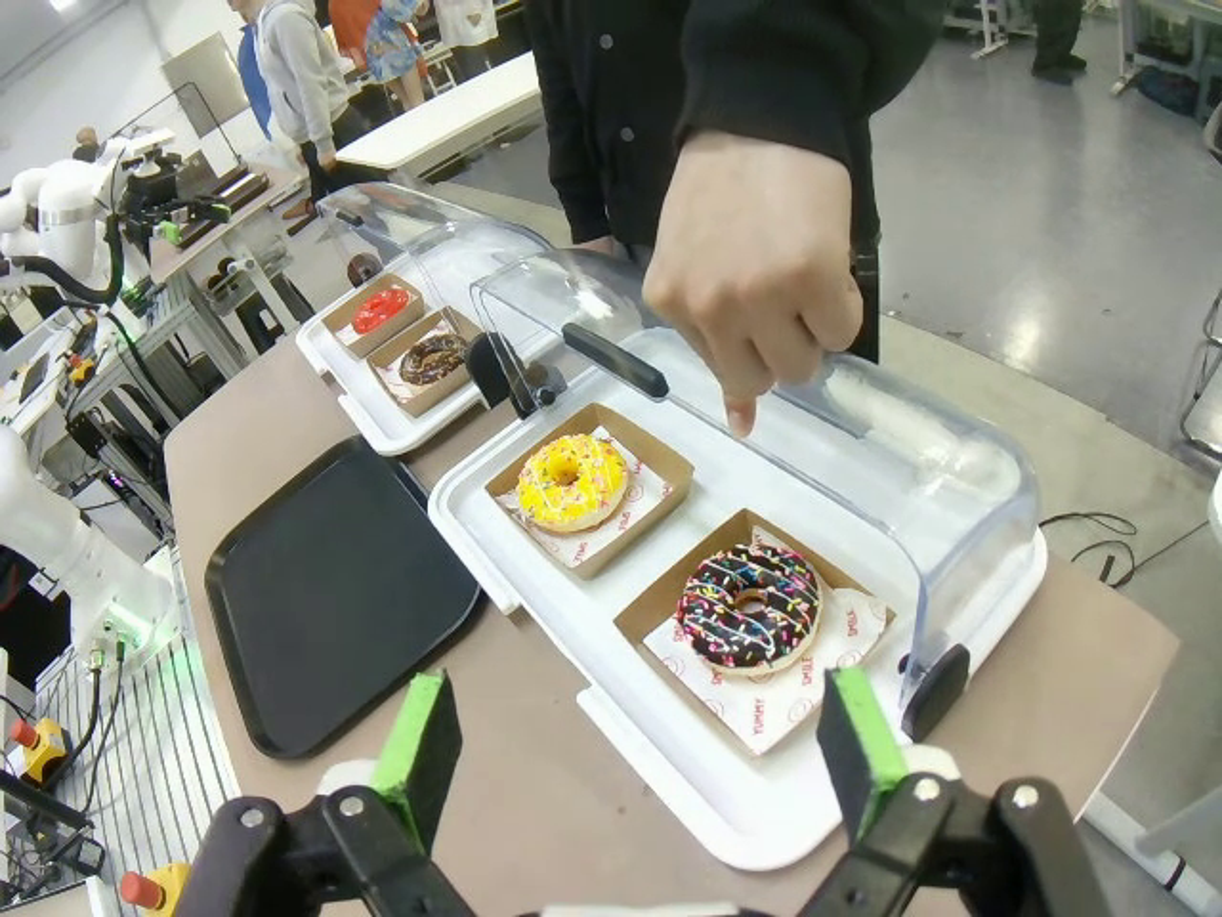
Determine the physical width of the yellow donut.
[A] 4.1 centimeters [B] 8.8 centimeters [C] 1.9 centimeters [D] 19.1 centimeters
B
